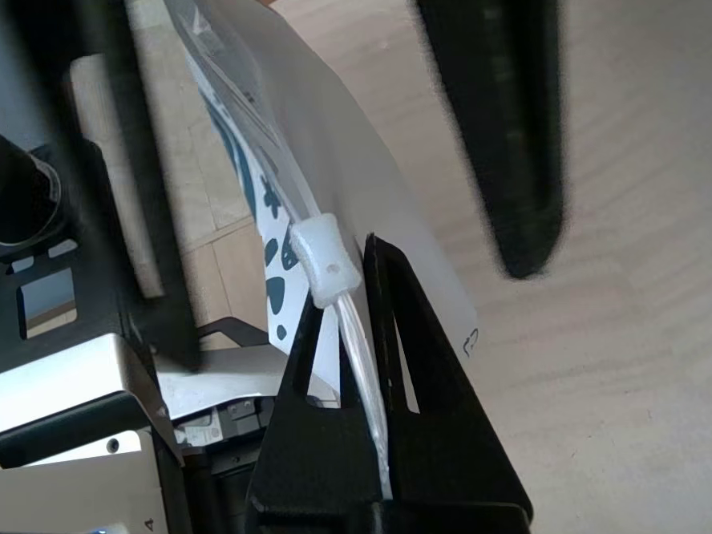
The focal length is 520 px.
- From where this photo was taken, how far away is the spot at (655, 19)? Answer in cm. Number only.
= 24.2
- From where this photo was taken, how far away is the spot at (647, 262)? Answer in cm. Number only.
= 21.1
- From where this photo was taken, how far away is the spot at (660, 57)? Answer in cm. Number only.
= 23.7
- From where this photo was taken, how far away is the spot at (79, 425)? Answer in cm. Number only.
= 42.3
